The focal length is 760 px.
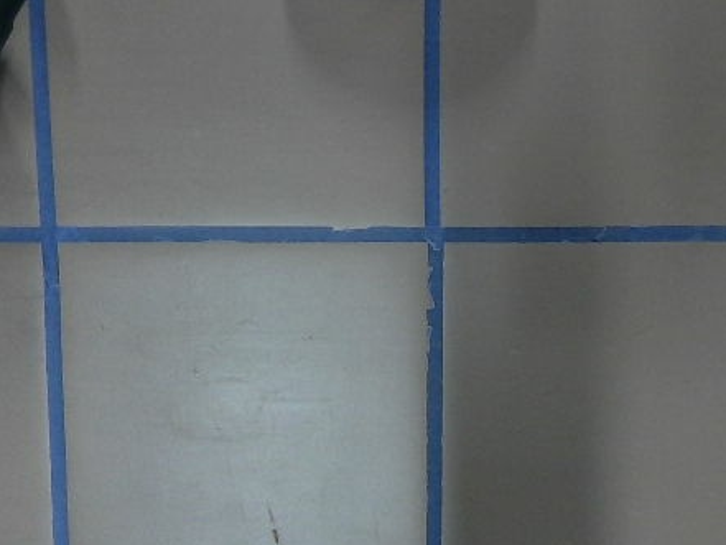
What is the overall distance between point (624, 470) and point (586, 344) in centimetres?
8.6

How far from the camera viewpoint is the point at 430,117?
18.70 inches

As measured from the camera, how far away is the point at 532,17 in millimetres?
468

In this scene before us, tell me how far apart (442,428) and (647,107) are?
238mm

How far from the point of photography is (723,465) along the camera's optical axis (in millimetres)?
470

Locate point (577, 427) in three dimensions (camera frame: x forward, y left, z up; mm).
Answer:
(475, -137, -99)

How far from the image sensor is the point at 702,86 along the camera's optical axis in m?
0.462

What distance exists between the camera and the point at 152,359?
0.493 meters

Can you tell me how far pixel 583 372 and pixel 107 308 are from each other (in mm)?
303

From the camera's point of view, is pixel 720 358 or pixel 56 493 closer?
pixel 720 358

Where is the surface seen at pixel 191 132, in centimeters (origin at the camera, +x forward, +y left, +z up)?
(48.6, 10.5, 8.6)

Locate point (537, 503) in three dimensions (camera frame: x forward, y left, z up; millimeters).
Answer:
(479, -112, -149)

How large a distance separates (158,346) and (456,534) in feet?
0.740

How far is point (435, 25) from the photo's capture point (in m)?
0.473

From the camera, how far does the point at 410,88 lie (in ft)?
1.559

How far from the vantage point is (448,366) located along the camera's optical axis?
480 mm

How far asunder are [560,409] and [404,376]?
10.2 cm

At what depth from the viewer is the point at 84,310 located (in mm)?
495

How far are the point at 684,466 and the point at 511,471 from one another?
0.112m
